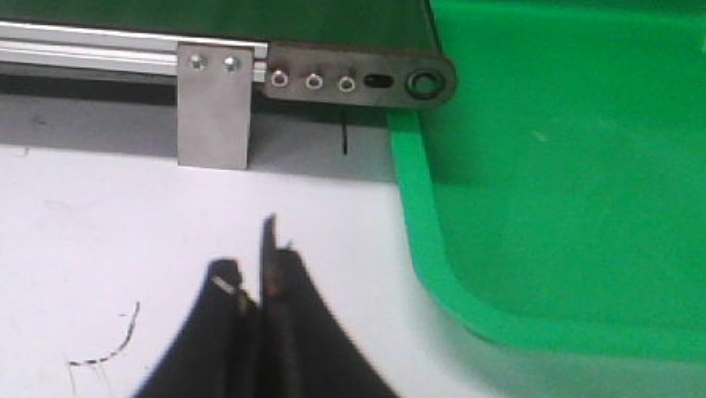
Lining my fingers up with the green bin at 593,153 takes a sideways move of one hundred seventy-one millimetres right.
The axial distance from the jaws to the green bin at 593,153 is two hundred sixty millimetres.
